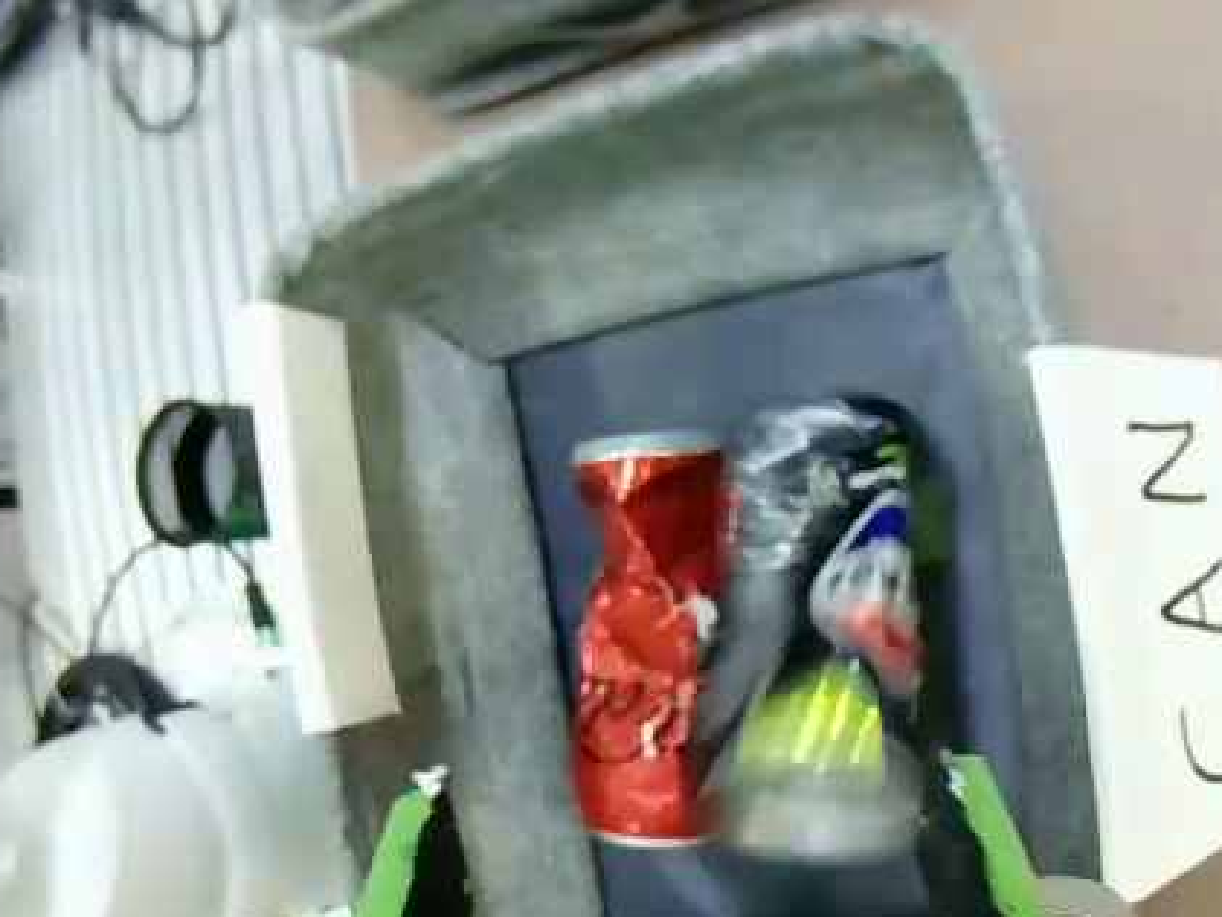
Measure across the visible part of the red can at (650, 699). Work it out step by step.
Actual size ≈ 12.6 cm
Opposite edges: (650, 436), (650, 845)
Size in pixels = 845 − 436 = 409 px
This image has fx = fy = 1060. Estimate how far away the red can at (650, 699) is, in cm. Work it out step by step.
Depth = focal length × actual size ÷ size in pixels = 1060 × 12.6 ÷ 409 = 32.7 cm
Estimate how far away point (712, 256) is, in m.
0.33
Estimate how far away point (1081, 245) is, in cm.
30.2
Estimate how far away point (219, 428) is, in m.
0.54
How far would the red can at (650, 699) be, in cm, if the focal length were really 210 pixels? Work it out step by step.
Depth = focal length × actual size ÷ size in pixels = 210 × 12.6 ÷ 409 = 6.5 cm
